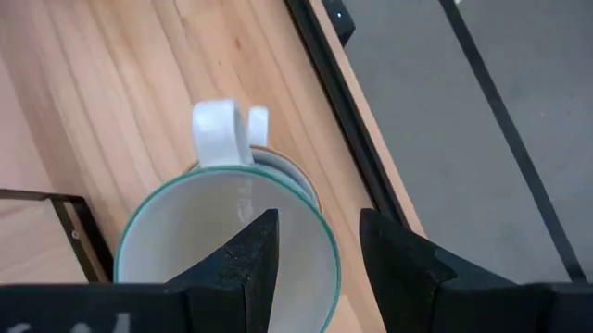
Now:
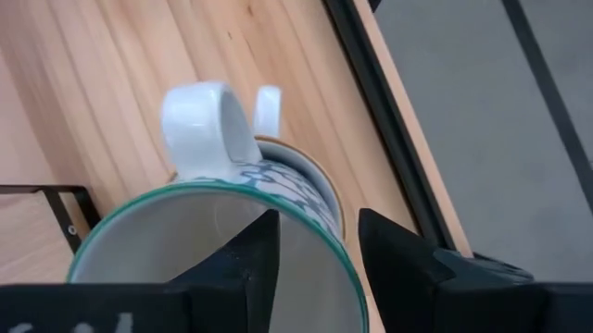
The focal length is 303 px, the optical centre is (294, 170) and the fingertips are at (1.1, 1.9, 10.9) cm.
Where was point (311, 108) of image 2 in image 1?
[292, 127]
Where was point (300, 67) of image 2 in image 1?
[283, 92]
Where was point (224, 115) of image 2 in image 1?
[235, 126]
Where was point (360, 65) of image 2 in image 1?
[334, 92]
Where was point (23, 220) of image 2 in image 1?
[31, 225]
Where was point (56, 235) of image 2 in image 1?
[61, 240]
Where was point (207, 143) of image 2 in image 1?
[223, 146]
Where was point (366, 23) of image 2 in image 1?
[337, 57]
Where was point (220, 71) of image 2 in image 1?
[213, 95]
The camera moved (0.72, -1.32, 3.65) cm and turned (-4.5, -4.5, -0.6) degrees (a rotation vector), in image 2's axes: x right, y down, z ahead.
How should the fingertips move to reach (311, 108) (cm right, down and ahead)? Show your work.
In image 1: (292, 127)
Lens distortion: small
Corrected for the turn = (292, 127) rotated by (4.5, 4.5, 0.6) degrees = (317, 102)
Disparity in x = 317 - 311 = 6 px, too small to triangulate
Depth by eye ≈ 27.8 cm
Right of the camera = (x - centre x) · depth / focal length = (311 - 294) · 27.8 / 303 = 1.6 cm
Down from the camera = (y - centre y) · depth / focal length = (108 - 170) · 27.8 / 303 = -5.7 cm
Offset = (right, down, depth) - fingertips = (1.6, -5.7, 27.8) - (1.1, 1.9, 10.9) = (0.5, -7.6, 16.9) cm
Would closing now pinch that exact spot? no
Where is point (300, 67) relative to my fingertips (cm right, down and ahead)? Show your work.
In image 1: (283, 92)
Lens distortion: small
Corrected for the turn = (283, 92) rotated by (4.5, 4.5, 0.6) degrees = (308, 66)
Disparity in x = 308 - 300 = 8 px, too small to triangulate
Depth by eye ≈ 27.9 cm
Right of the camera = (x - centre x) · depth / focal length = (300 - 294) · 27.9 / 303 = 0.6 cm
Down from the camera = (y - centre y) · depth / focal length = (67 - 170) · 27.9 / 303 = -9.5 cm
Offset = (right, down, depth) - fingertips = (0.6, -9.5, 27.9) - (1.1, 1.9, 10.9) = (-0.5, -11.4, 17.0) cm
Would closing now pinch that exact spot? no
